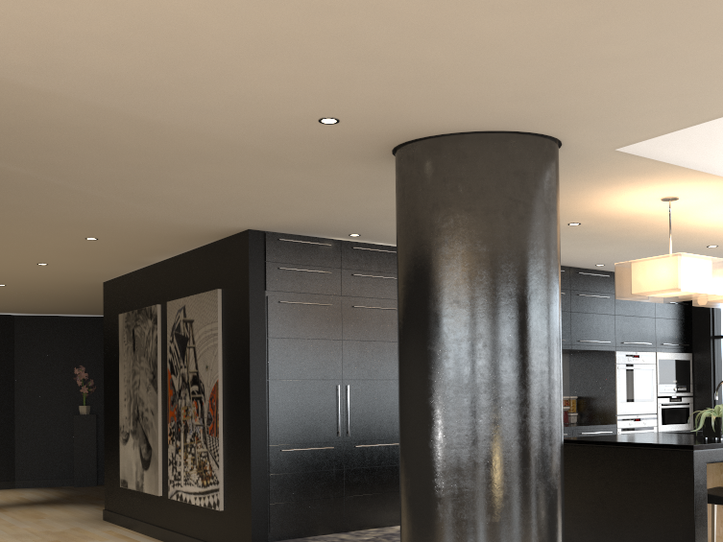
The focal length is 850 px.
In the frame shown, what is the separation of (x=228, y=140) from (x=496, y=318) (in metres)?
1.69

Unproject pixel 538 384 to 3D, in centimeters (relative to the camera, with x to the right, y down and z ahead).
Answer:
(91, 58, 428)

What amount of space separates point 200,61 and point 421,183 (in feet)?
4.62

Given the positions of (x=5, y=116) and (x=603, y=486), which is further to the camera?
(x=603, y=486)

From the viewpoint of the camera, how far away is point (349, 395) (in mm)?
7194

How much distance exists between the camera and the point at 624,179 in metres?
5.40

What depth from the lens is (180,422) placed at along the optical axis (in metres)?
7.81

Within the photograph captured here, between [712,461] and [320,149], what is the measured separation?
297 centimetres

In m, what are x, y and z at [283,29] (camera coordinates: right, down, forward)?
(-0.28, -0.87, 3.26)

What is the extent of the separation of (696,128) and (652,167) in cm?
40

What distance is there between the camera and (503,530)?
414cm

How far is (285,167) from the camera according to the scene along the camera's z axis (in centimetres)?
512

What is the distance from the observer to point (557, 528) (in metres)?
4.24

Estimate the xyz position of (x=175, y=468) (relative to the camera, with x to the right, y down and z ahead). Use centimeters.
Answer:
(-174, 184, 785)

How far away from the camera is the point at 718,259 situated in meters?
5.70

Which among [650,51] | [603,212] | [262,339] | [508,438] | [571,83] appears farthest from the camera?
[262,339]

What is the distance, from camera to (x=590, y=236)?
7301 millimetres

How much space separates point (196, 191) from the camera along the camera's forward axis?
5.70 m

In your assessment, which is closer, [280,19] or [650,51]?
[280,19]

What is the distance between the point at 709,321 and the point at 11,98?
27.2 feet

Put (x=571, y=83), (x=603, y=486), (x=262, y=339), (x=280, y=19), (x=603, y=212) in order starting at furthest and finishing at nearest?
(x=262, y=339), (x=603, y=212), (x=603, y=486), (x=571, y=83), (x=280, y=19)

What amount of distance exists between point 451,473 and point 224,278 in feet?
11.7

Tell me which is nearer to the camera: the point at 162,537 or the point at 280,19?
the point at 280,19
